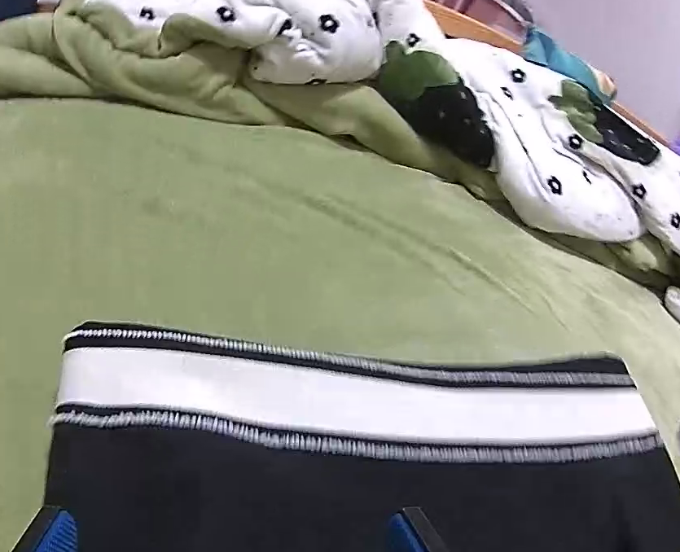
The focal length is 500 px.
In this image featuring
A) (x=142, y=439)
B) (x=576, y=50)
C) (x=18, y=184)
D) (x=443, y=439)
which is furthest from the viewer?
(x=576, y=50)

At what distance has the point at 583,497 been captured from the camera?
0.700ft

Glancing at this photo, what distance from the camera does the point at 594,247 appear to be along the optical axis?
2.349ft

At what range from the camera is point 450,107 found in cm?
65.4

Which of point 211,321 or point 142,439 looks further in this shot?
point 211,321

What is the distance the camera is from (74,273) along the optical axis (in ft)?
0.948

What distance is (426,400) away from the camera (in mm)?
225

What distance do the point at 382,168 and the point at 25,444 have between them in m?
0.544

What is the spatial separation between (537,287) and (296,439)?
40.6 cm

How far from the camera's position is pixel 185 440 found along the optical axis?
6.80 inches

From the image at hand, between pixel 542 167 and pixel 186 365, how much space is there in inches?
24.32

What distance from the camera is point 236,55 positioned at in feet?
1.986

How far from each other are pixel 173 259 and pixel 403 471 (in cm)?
21.8

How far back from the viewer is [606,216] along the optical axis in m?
0.682

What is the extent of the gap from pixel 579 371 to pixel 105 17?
0.649 m

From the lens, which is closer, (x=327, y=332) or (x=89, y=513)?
(x=89, y=513)

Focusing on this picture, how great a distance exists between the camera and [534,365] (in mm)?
261

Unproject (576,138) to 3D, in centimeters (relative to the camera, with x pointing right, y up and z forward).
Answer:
(37.2, 22.7, 70.3)

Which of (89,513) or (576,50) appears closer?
(89,513)

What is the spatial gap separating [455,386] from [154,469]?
0.145 meters

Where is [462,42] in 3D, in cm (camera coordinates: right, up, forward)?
(21.9, 39.5, 76.5)

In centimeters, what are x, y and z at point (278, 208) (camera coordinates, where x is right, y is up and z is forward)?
(-5.3, 6.1, 44.8)

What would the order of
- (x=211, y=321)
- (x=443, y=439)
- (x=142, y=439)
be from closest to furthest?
(x=142, y=439) → (x=443, y=439) → (x=211, y=321)
